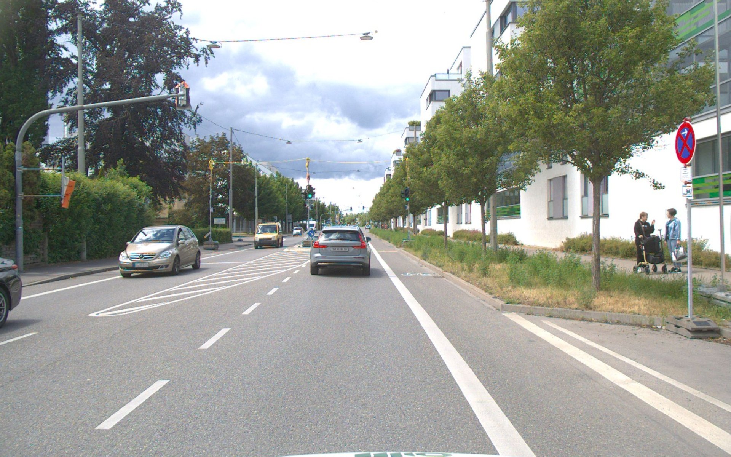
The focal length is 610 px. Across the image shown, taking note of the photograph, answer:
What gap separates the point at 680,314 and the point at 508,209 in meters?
40.6

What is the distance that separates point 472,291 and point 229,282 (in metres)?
6.55

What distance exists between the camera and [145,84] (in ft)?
145

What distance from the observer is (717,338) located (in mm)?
8363

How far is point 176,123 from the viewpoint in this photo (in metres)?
50.9

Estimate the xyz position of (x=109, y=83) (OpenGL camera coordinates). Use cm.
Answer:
(-1765, 909, -4140)

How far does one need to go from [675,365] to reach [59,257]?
23426 millimetres

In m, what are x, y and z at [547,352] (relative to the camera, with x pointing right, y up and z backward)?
(2.17, -1.50, -7.58)

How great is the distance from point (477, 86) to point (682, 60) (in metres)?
11.2

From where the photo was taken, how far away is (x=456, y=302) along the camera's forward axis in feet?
41.0

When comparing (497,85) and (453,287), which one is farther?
(453,287)

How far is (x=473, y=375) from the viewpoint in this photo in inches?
255

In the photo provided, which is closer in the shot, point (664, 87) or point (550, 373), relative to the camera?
point (550, 373)

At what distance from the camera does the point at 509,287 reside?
13.3 meters

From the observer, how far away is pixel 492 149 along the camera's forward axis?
815 inches

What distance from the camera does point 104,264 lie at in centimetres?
2563

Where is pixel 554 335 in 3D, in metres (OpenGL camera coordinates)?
(2.59, -1.50, -8.70)

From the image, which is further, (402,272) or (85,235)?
(85,235)

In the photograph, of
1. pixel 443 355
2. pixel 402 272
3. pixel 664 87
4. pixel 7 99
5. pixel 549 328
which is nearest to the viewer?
pixel 443 355

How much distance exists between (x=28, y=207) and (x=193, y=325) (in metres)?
15.8

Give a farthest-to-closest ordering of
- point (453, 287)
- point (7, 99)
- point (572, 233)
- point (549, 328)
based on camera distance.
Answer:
point (7, 99) > point (572, 233) > point (453, 287) > point (549, 328)

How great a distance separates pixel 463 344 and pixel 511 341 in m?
0.70

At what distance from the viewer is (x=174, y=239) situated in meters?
21.1
